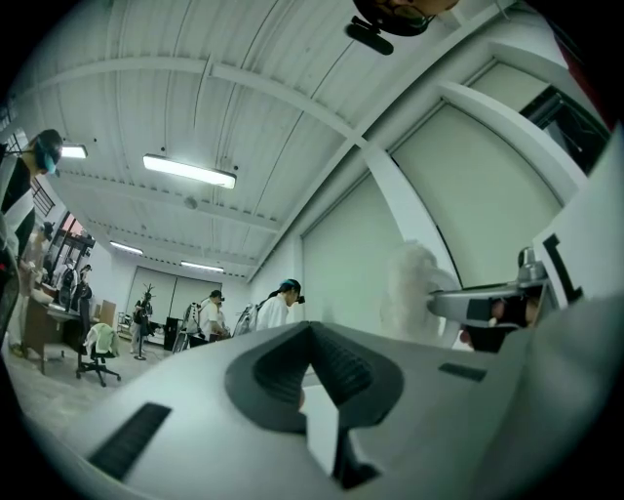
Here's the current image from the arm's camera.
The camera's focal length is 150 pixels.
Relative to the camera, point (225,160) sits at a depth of 1.5 m.
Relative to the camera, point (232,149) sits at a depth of 1.4 m.
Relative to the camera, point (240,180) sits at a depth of 1.8 m.
